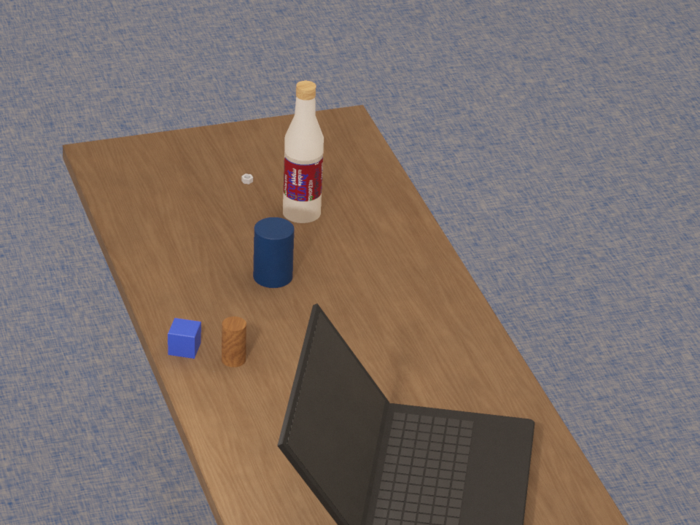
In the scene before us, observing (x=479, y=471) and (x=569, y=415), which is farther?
(x=569, y=415)

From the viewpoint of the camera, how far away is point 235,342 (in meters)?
3.395

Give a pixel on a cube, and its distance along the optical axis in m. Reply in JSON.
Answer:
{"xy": [184, 337], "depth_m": 3.413}

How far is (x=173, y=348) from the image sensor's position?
342.7 cm

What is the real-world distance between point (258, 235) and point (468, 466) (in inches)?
20.85

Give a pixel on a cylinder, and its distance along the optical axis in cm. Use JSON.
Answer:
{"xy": [273, 252], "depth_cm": 354.7}

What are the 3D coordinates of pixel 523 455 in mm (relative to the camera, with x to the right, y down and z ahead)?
(237, 264, 3263)

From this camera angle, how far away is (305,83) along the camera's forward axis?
11.917 ft

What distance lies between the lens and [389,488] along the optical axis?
3.192 metres

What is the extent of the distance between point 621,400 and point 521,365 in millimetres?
1153

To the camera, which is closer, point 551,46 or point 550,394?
point 550,394

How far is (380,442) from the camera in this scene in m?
3.272

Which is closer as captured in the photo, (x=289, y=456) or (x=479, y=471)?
(x=289, y=456)

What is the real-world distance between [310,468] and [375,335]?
1.570ft

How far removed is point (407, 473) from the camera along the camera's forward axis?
3.219 metres

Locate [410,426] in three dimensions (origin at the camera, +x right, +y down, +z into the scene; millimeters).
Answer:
(84, 228, 3302)

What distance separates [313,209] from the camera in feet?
12.228

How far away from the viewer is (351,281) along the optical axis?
11.840 feet

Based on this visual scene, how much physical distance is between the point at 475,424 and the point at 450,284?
0.355m
